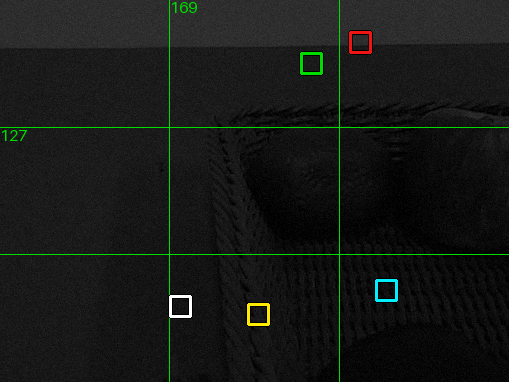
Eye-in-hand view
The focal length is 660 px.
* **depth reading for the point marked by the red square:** 74.4 cm
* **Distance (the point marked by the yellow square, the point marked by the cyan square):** 12.6 cm
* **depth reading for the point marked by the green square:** 69.8 cm
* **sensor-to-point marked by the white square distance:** 33.2 cm
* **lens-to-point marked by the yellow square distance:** 22.6 cm
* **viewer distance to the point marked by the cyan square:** 33.4 cm
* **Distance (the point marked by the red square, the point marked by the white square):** 48.9 cm
